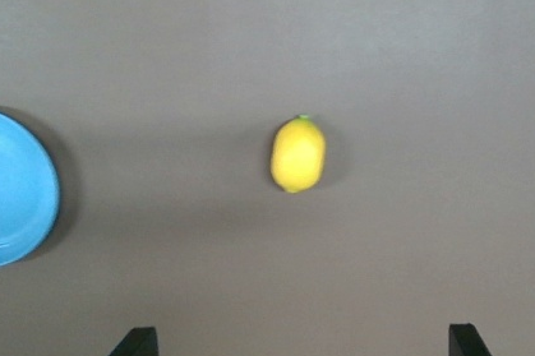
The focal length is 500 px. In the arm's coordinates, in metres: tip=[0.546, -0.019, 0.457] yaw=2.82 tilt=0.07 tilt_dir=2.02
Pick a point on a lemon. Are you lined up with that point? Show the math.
Lemon: pixel (299, 149)
Spot straight below the gripper: (308, 147)
Error right in the image ≈ -0.010 m
Error up in the image ≈ -0.002 m
Image right, in the arm's axes = (cos(yaw), sin(yaw)) = (cos(2.82), sin(2.82)) = (-0.949, 0.316)
Image up, in the arm's axes = (-sin(yaw), cos(yaw)) = (-0.316, -0.949)
Move = error right × image right + error up × image up = -0.010 × (-0.949, 0.316) + (-0.002) × (-0.316, -0.949) = (0.010, -0.001) m
Goal = tip + move = (0.546, -0.019) + (0.010, -0.001) = (0.556, -0.020) m
Distance to move = √(0.010² + (-0.001)²) = 0.010 m
Lined up (within 0.02 m)? 0.010 < 0.02, so yes
